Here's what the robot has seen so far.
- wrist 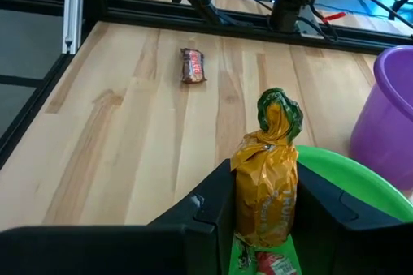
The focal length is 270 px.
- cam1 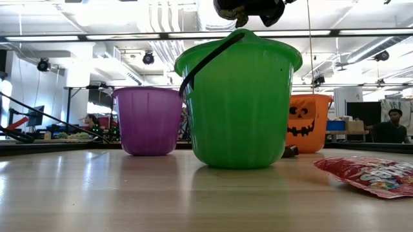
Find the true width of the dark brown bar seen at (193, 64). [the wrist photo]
3.4 cm

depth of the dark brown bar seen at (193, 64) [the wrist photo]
42.1 cm

